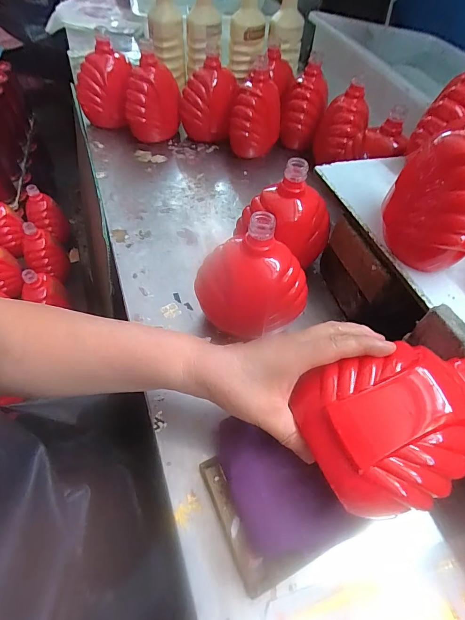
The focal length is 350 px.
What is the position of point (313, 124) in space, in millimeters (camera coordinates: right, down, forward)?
(160, -369, 686)

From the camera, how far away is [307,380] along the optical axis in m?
0.30

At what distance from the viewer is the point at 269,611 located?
29.6cm

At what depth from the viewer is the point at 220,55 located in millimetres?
667

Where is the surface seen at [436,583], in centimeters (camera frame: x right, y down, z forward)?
(18.1, 24.3, 30.7)

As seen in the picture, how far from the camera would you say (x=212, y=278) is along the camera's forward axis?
0.42 m

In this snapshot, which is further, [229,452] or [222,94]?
[222,94]

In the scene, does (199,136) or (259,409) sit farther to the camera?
(199,136)

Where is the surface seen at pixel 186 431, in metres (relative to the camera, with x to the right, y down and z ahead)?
(-0.052, 0.137, 0.391)

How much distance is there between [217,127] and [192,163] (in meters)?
0.11

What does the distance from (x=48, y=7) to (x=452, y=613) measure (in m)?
1.49

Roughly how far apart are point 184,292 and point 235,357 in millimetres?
231

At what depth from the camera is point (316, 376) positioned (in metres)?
0.29

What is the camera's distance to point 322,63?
0.62 meters

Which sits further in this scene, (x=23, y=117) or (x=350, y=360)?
(x=23, y=117)

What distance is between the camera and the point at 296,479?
0.31m

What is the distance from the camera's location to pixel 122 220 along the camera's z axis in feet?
1.97

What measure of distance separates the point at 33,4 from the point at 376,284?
1.28 m

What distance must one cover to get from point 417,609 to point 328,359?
0.753 feet

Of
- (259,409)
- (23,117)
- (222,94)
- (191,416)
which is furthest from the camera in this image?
(23,117)

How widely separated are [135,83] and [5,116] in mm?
636

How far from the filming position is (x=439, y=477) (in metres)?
0.26

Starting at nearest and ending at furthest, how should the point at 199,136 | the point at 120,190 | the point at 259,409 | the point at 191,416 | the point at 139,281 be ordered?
the point at 259,409
the point at 191,416
the point at 139,281
the point at 120,190
the point at 199,136
